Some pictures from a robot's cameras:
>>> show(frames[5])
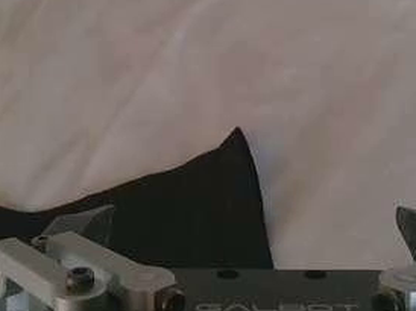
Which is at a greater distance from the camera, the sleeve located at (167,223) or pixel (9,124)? pixel (9,124)
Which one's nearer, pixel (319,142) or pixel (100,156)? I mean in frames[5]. pixel (319,142)
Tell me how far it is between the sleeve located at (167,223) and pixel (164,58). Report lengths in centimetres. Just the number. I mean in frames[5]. 11.3
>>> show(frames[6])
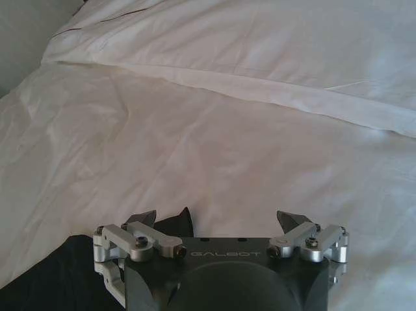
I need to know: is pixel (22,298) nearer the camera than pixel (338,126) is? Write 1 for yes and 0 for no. 0
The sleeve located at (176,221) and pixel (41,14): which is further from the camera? pixel (41,14)
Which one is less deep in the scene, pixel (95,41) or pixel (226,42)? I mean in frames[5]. pixel (226,42)
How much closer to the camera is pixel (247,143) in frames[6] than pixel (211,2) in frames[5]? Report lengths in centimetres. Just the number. 5.6
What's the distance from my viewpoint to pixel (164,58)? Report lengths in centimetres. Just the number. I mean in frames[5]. 37.4
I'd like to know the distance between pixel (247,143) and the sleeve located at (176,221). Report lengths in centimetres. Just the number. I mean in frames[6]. 13.1
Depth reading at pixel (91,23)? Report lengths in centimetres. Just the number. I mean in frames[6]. 85.0
